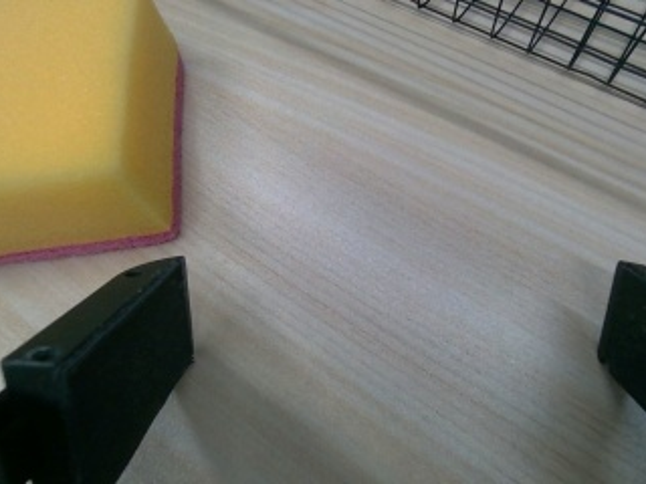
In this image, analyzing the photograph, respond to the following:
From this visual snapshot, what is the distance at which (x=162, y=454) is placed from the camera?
90 millimetres

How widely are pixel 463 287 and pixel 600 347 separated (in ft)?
0.105

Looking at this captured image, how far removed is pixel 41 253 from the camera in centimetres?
10.9

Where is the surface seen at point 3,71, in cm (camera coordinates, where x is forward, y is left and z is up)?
(10.0, 7.0, 3.7)

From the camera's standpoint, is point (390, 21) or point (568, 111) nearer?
point (568, 111)

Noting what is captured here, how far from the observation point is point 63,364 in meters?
0.054

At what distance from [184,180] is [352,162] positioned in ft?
0.150

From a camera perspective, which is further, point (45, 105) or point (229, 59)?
point (229, 59)

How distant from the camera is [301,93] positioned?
5.28 inches

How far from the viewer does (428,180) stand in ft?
0.383

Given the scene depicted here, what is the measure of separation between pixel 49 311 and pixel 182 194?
4.1 centimetres

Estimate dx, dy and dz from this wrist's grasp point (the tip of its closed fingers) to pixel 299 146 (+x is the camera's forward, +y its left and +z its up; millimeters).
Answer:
(13, 22, 34)

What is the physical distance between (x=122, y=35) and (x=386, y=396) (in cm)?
10.2

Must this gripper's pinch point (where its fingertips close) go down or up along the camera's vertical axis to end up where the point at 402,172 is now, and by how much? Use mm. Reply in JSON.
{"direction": "up", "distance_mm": 25}

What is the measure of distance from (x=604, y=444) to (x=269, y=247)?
85 mm

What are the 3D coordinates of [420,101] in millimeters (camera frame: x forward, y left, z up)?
(130, -30, 42)

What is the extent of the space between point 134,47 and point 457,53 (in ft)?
0.311

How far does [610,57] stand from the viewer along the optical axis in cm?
13.1

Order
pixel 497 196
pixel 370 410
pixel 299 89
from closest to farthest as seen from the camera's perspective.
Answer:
pixel 370 410 < pixel 497 196 < pixel 299 89

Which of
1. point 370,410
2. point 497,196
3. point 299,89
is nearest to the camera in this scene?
point 370,410

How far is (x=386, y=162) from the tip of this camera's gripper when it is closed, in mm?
30

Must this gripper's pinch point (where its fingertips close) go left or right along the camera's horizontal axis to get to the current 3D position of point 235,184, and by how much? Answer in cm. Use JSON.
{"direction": "left", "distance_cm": 3.9}

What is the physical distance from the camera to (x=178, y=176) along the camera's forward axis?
0.393 feet

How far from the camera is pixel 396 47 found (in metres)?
0.141

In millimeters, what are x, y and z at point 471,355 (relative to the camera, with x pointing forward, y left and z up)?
(95, -33, -25)

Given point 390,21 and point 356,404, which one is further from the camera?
point 390,21

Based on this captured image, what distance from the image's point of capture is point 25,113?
0.094 meters
